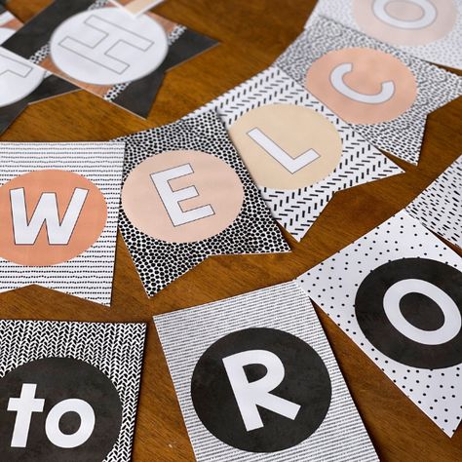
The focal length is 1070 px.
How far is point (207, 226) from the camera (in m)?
0.998
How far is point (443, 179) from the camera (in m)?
1.038
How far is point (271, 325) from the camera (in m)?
0.942
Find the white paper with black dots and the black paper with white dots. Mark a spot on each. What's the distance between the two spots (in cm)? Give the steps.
White paper with black dots: at (335, 173), depth ≈ 103.8 cm
Black paper with white dots: at (226, 242), depth ≈ 99.0 cm
Gap across the image ≈ 12.4 cm
Depth gap = 103.8 − 99.0 = 4.8 cm
Distance = √(gap across the image² + depth gap²) = √(12.4² + 4.8²) = 13.3 cm
